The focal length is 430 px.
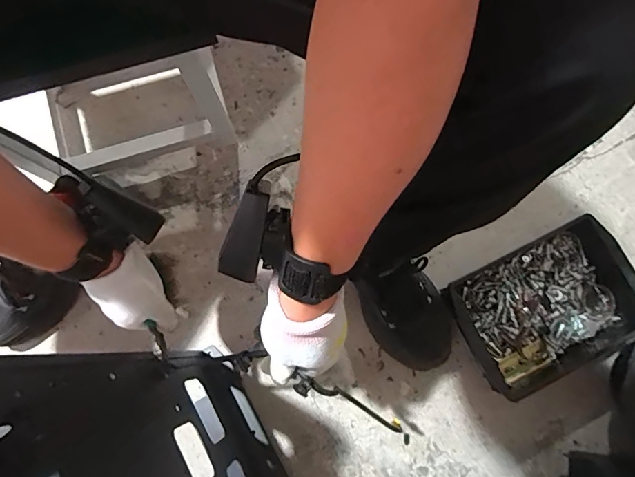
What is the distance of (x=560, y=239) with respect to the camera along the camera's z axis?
62.8 cm

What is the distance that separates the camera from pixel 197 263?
66.1 cm

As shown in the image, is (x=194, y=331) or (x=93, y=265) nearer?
(x=93, y=265)

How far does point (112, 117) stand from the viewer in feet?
2.333

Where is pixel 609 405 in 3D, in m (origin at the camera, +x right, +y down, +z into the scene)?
(0.421, 0.241, 0.606)

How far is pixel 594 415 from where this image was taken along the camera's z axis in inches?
23.97

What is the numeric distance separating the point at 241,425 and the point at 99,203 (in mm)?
386

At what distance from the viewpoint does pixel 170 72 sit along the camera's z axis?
73.0cm

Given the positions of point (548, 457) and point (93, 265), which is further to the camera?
point (548, 457)

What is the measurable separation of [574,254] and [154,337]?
59.3cm

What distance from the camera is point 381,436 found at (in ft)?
2.016

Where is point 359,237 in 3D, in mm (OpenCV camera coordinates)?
(26, -1, 261)

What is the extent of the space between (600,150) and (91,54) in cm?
74.6

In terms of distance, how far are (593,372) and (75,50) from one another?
72.6cm

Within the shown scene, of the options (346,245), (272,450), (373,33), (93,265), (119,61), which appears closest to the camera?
(373,33)

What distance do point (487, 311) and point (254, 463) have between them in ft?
1.281

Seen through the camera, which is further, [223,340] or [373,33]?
[223,340]

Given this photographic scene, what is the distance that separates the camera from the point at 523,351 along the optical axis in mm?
609

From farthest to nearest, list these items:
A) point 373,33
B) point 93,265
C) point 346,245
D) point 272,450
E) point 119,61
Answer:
point 272,450 → point 93,265 → point 119,61 → point 346,245 → point 373,33

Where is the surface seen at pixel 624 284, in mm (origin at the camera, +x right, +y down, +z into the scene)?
(436, 65, 594)

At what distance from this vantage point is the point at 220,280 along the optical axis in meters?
0.654

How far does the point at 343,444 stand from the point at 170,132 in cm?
53.4

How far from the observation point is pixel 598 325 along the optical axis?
2.038 ft
